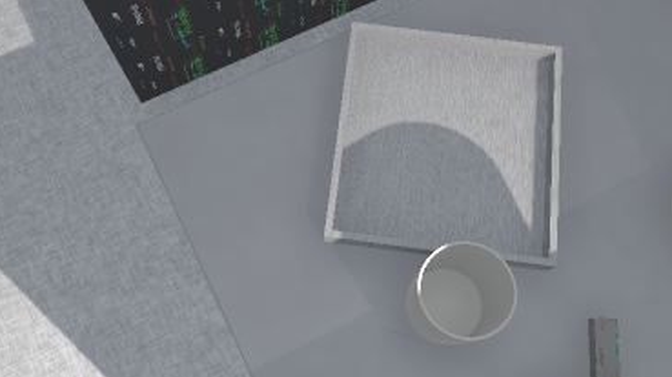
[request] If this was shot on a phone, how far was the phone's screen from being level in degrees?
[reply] Approx. 18 deg.
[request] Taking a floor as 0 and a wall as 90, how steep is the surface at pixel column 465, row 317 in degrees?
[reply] Approx. 1 deg.
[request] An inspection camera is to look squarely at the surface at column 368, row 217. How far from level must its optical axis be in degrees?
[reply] Approx. 90 deg.
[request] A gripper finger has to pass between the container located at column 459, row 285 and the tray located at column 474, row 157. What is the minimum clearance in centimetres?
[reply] Approx. 1 centimetre.
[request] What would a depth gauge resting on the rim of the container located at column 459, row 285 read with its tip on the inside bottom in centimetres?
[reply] Approx. 8 centimetres.
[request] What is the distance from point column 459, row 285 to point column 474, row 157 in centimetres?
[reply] Approx. 12 centimetres.
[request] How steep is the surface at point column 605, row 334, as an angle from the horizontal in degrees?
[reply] Approx. 2 deg.
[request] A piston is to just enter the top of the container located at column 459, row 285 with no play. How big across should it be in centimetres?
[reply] Approx. 7 centimetres.
